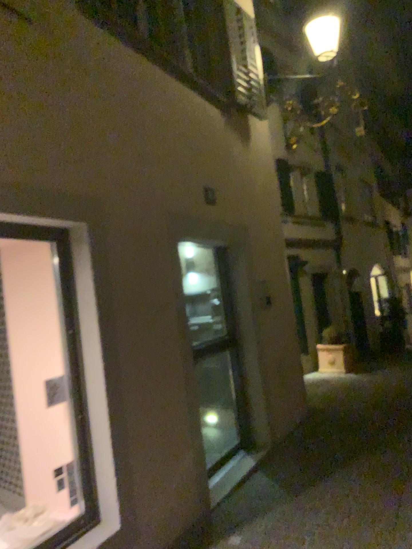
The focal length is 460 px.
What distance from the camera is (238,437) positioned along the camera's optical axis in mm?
4680

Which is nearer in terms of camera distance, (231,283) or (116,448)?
(116,448)

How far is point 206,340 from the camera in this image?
472cm

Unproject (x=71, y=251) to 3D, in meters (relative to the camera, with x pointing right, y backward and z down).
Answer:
(-0.78, -2.71, -0.10)

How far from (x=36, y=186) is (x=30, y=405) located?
1.33 metres

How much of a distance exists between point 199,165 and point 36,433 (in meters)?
2.49

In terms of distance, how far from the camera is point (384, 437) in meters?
4.70

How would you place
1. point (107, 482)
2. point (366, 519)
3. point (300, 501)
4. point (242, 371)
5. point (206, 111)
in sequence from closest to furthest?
point (107, 482), point (366, 519), point (300, 501), point (206, 111), point (242, 371)

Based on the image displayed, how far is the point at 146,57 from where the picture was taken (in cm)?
355

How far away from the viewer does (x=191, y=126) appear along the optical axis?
4.02m

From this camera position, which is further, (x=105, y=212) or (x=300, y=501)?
(x=300, y=501)

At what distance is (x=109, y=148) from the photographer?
292 centimetres

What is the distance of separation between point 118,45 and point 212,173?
1.46m

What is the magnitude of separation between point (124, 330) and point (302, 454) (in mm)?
2597

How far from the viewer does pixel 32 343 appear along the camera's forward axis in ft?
9.15

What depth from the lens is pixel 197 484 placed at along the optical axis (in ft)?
10.7

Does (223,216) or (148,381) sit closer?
(148,381)

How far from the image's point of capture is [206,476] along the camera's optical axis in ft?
12.4

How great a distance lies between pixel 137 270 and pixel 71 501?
1417 millimetres

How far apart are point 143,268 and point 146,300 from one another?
0.22 meters

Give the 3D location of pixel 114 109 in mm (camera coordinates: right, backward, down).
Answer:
(-592, -3012, -1033)

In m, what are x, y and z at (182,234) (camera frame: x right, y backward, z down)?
(-0.18, -3.69, -0.28)

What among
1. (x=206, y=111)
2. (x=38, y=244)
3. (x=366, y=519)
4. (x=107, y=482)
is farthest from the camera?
(x=206, y=111)
